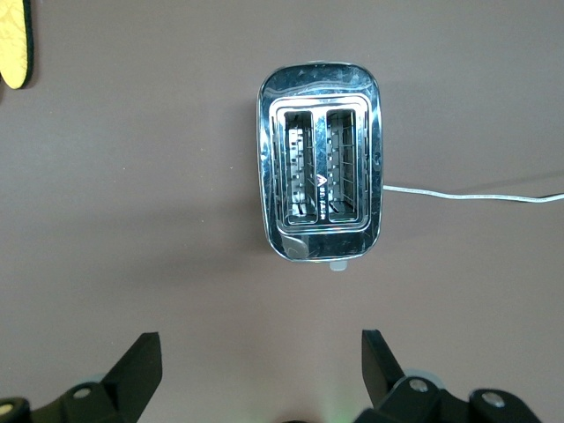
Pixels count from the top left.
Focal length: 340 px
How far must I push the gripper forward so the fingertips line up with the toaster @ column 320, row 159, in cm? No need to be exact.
27 centimetres
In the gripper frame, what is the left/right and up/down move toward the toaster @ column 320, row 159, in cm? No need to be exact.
Right: 6 centimetres; up: 10 centimetres
